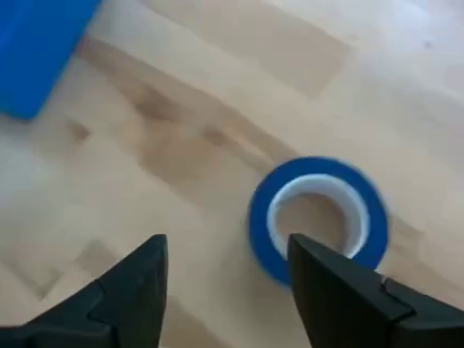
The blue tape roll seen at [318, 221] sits 0.186 m from the camera.
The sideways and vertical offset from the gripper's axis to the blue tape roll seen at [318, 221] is 0.050 m right and 0.023 m down.
